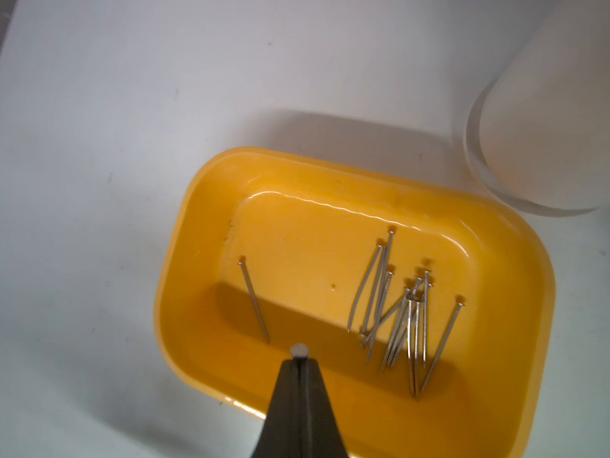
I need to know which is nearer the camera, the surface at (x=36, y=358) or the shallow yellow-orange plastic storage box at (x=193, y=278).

the shallow yellow-orange plastic storage box at (x=193, y=278)

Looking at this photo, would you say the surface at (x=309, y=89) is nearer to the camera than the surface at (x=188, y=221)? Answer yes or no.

no

